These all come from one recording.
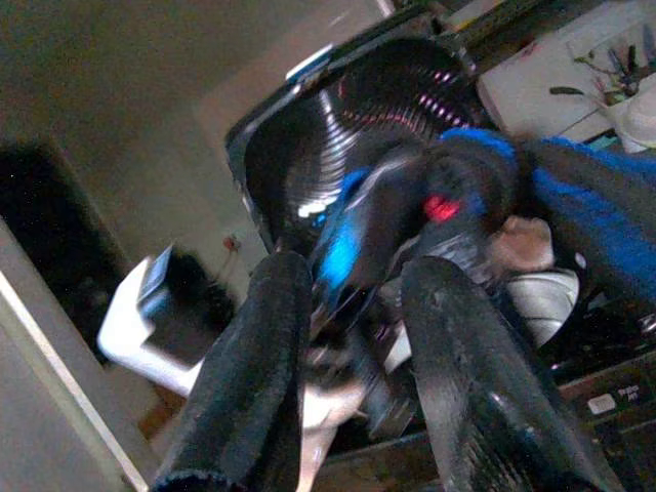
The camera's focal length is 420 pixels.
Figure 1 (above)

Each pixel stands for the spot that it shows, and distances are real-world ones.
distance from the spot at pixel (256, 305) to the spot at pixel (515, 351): 1.7in
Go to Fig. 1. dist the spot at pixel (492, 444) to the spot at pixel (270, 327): 1.4in
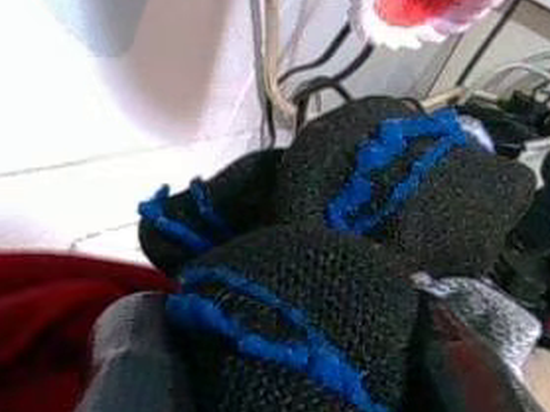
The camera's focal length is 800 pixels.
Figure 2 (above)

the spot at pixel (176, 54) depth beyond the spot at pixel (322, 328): 13.5in
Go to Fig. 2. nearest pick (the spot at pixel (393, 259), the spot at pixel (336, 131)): The spot at pixel (393, 259)
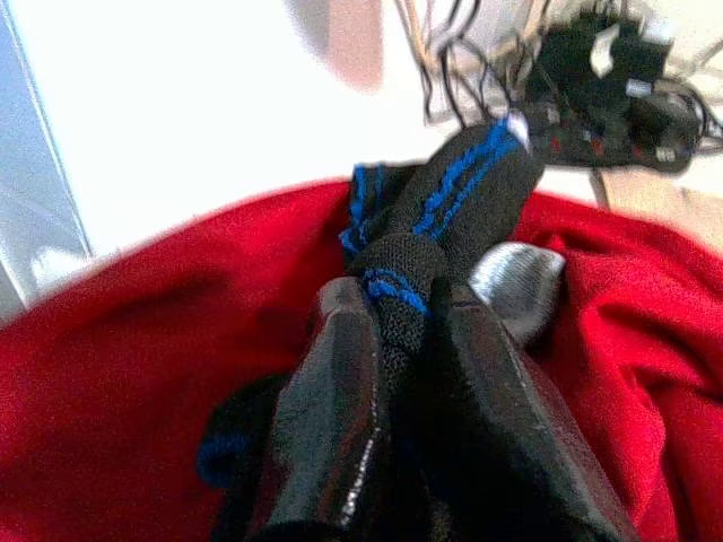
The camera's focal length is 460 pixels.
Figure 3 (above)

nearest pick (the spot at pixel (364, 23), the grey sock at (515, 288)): The grey sock at (515, 288)
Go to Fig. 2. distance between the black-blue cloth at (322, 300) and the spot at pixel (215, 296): 0.4in
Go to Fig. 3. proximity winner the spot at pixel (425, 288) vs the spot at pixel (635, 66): The spot at pixel (425, 288)
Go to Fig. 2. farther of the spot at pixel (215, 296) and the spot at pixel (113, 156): The spot at pixel (113, 156)
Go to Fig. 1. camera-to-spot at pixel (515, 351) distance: 2.5in
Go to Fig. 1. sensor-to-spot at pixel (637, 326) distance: 15.2in
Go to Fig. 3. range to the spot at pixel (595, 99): 22.4in
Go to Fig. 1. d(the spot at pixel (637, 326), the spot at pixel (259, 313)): 17.5in
